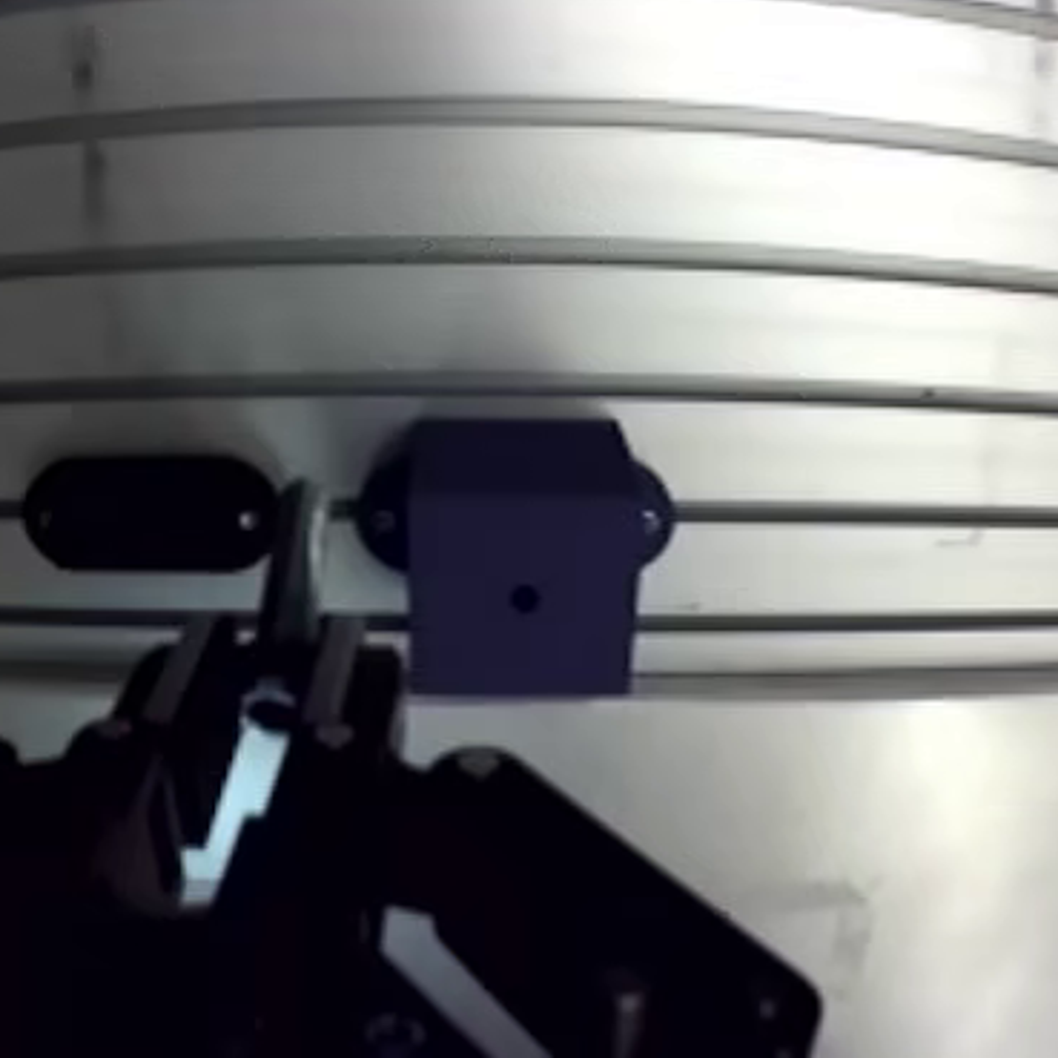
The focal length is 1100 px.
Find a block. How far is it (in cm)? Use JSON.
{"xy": [520, 554], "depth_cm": 34.8}
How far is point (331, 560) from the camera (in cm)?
42.9
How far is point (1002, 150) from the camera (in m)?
0.356
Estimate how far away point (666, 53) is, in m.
0.341
